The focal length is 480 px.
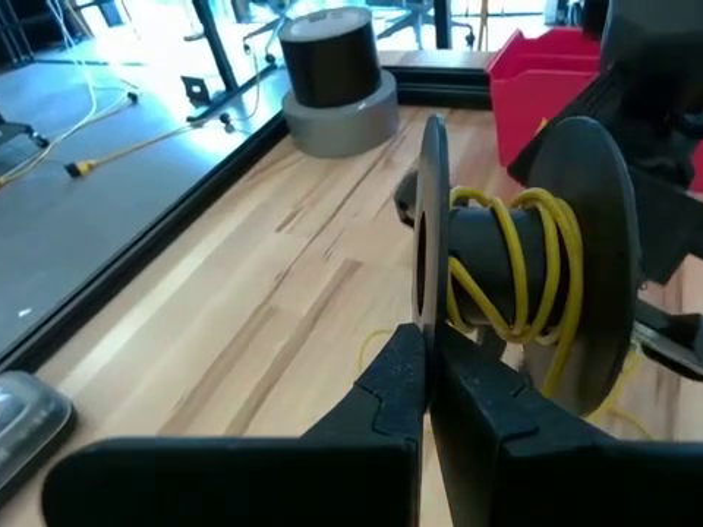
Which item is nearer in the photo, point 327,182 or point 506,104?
point 506,104

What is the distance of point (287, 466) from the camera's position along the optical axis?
3.4 centimetres

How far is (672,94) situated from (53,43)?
439.9 centimetres

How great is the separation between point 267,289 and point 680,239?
308 mm

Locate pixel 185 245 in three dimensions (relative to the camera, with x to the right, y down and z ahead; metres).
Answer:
(-0.163, -0.018, 0.473)

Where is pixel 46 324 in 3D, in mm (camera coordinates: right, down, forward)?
(-252, 50, 398)

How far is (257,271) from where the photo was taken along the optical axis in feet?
1.387

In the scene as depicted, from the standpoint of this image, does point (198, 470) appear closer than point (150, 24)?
Yes

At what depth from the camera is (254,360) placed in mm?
351

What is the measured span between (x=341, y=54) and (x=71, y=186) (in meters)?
2.261

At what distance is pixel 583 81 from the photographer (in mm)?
366

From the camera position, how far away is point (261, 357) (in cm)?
35.2

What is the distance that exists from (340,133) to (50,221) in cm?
203.4

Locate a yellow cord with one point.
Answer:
[551, 264]

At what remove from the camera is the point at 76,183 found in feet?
7.630

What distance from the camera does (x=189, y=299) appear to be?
0.413 meters

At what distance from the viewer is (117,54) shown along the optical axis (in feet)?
11.634

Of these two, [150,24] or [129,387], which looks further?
[150,24]
